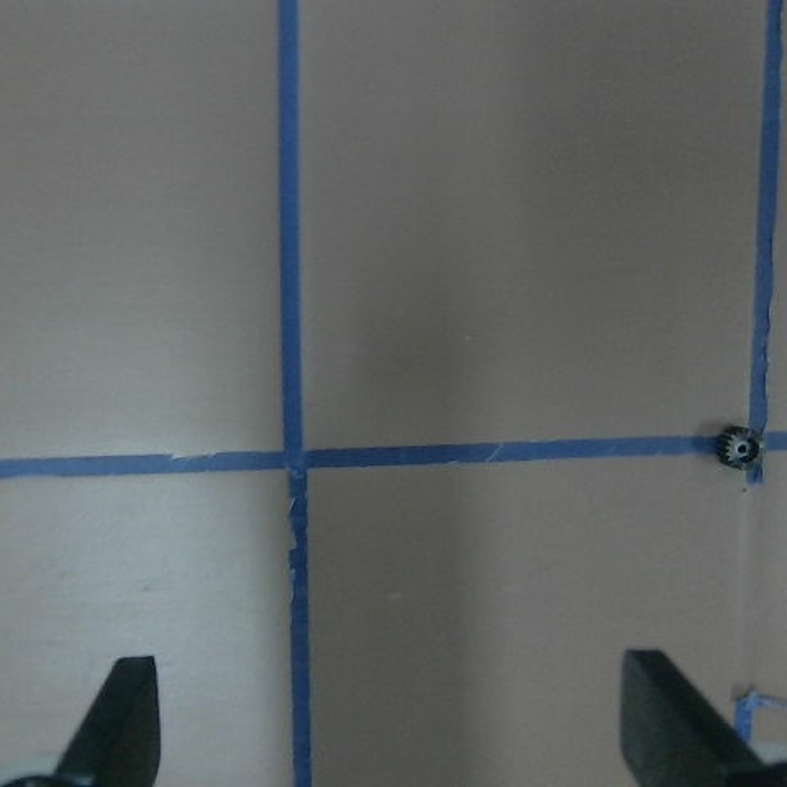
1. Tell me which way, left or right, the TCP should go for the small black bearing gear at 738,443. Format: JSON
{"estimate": "right"}
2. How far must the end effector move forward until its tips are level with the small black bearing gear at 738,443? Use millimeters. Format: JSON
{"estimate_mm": 238}
